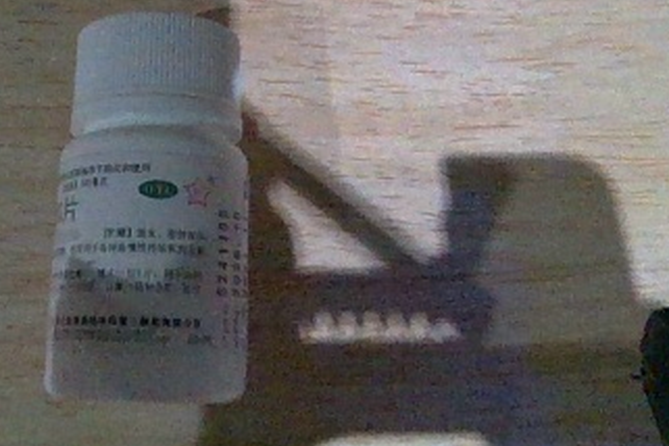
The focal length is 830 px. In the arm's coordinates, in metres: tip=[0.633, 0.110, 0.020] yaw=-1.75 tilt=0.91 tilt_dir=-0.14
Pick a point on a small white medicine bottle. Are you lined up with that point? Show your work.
Small white medicine bottle: pixel (151, 217)
Spot straight below the gripper: (289, 380)
Gap right in the image ≈ -0.020 m
Gap up in the image ≈ 0.019 m
Image right, in the arm's axes = (cos(yaw), sin(yaw)) = (cos(-1.75), sin(-1.75)) = (-0.178, -0.984)
Image up, in the arm's axes = (-sin(yaw), cos(yaw)) = (0.984, -0.178)
Move = gap right * image right + gap up * image up = -0.020 * (-0.178, -0.984) + 0.019 * (0.984, -0.178) = (0.022, 0.016) m
Target = tip + move = (0.633, 0.110) + (0.022, 0.016) = (0.655, 0.126) m
Distance to move = sqrt(0.022^2 + 0.016^2) = 0.027 m
Lined up (within 0.02 m)? 0.027 >= 0.02, so no
